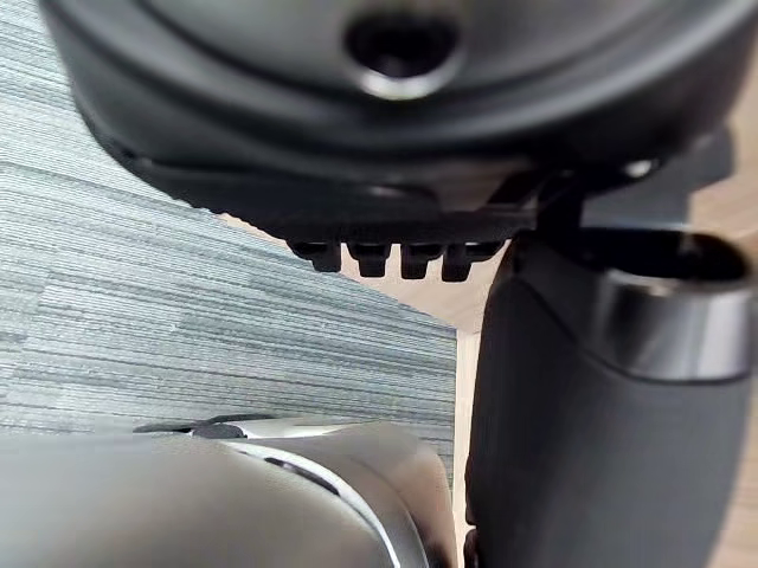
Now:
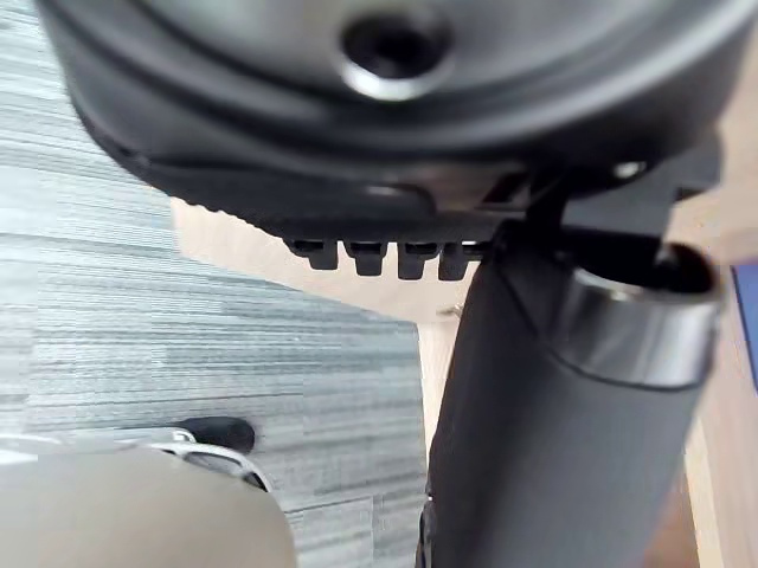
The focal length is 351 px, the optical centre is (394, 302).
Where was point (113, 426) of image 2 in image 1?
[108, 386]
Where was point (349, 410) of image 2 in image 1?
[369, 415]
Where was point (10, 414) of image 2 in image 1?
[3, 354]
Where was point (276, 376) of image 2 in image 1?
[294, 363]
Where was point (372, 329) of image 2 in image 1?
[404, 329]
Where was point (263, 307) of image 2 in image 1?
[291, 286]
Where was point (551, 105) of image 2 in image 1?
moved
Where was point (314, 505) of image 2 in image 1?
hidden
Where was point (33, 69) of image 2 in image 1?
hidden
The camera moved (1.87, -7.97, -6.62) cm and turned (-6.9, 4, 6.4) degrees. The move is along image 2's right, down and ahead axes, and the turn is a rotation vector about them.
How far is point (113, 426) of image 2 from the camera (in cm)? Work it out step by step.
Same point in image 1: (108, 386)
Lens distortion: small
With the camera's turn undone = (108, 386) rotated by (6.9, -4, -6.4) degrees = (83, 380)
Shift in y = 380 - 426 = -46 px
Pixels from centre = 380 - 302 = 78 px
Depth = (focal length * move down - pixels from centre * move ahead) / shift = (351 * (-7.97) - 78 * (-6.62)) / (-46) = (-2797.47 - (-516.36)) / (-46) = -2281.11 / (-46) = 49.6 cm
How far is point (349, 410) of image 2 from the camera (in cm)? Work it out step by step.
Same point in image 1: (369, 415)
Lens distortion: small
With the camera's turn undone = (369, 415) rotated by (6.9, -4, -6.4) degrees = (356, 374)
Shift in y = 374 - 410 = -36 px
Pixels from centre = 374 - 302 = 72 px
Depth = (focal length * move down - pixels from centre * move ahead) / shift = (351 * (-7.97) - 72 * (-6.62)) / (-36) = (-2797.47 - (-476.64)) / (-36) = -2320.83 / (-36) = 64.5 cm
